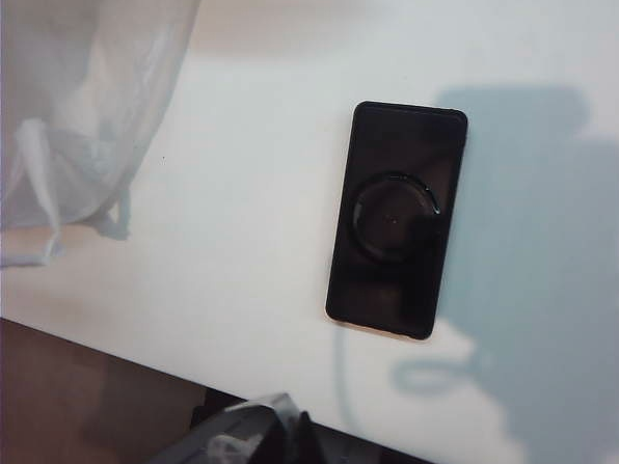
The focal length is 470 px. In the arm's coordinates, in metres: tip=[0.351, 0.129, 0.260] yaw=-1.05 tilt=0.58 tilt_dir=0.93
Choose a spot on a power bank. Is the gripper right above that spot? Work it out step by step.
Power bank: pixel (397, 220)
Spot straight below the gripper: (412, 292)
Error right in the image ≈ -0.010 m
Error up in the image ≈ 0.045 m
Image right, in the arm's axes = (cos(yaw), sin(yaw)) = (cos(-1.05), sin(-1.05)) = (0.498, -0.867)
Image up, in the arm's axes = (-sin(yaw), cos(yaw)) = (0.867, 0.498)
Move = error right * image right + error up * image up = -0.010 * (0.498, -0.867) + 0.045 * (0.867, 0.498) = (0.034, 0.031) m
Target = tip + move = (0.351, 0.129) + (0.034, 0.031) = (0.385, 0.160) m
Distance to move = sqrt(0.034^2 + 0.031^2) = 0.046 m
Lined up (within 0.02 m)? 0.046 >= 0.02, so no
